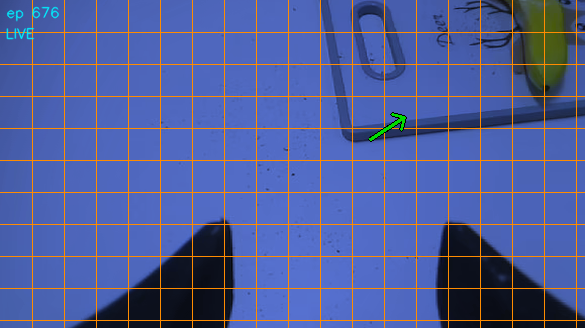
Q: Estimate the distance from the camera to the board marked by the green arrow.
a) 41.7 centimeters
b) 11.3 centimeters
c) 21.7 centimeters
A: a
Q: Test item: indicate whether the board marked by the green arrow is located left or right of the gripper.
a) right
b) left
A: a
